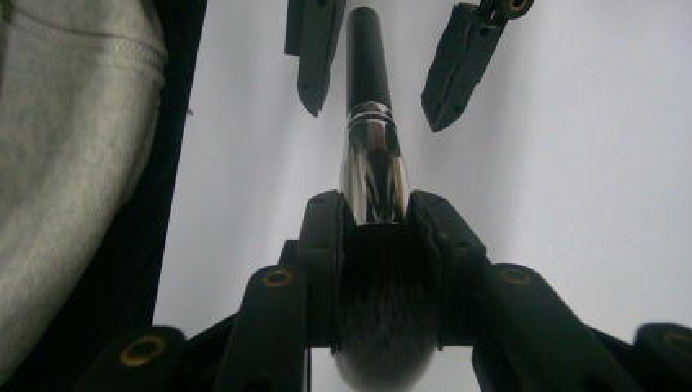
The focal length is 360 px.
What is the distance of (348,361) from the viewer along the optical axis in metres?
0.076

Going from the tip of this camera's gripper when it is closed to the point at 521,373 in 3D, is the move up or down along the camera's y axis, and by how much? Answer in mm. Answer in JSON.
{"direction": "down", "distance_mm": 20}

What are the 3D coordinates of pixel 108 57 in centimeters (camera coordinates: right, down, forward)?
(-14.5, -8.4, 21.5)

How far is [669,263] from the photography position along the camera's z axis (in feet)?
0.761

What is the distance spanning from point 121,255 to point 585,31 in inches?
13.58

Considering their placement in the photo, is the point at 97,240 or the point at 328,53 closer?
the point at 328,53

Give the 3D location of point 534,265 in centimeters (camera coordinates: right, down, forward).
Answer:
(11.9, 4.4, 22.2)

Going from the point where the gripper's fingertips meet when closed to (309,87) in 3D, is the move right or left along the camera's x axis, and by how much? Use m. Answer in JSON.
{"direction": "left", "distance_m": 0.021}

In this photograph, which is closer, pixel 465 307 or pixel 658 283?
pixel 465 307

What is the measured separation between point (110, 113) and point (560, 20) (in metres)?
0.281

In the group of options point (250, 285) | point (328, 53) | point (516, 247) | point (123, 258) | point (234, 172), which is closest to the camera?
point (250, 285)

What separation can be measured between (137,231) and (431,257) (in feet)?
0.809

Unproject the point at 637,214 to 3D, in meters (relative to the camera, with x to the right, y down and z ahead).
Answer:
(0.189, 0.012, 0.228)

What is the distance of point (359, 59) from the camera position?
0.132 m

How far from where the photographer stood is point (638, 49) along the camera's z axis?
223mm

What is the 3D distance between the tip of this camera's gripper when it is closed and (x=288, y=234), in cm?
10.2

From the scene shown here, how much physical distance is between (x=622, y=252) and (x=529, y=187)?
0.078 m

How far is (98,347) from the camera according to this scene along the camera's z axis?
25.9 cm

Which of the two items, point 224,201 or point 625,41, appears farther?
point 625,41

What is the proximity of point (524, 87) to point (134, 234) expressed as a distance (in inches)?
11.11

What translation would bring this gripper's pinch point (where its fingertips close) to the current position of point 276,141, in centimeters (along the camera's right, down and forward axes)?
(-4.8, -3.8, 8.9)

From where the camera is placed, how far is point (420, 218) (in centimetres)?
8.8

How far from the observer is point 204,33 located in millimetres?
195

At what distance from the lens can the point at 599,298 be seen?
0.747 ft

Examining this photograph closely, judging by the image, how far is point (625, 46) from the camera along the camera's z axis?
222 mm

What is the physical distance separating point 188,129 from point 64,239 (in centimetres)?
9.7

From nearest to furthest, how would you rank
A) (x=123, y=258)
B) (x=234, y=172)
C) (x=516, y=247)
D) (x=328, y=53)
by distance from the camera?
(x=328, y=53), (x=234, y=172), (x=516, y=247), (x=123, y=258)
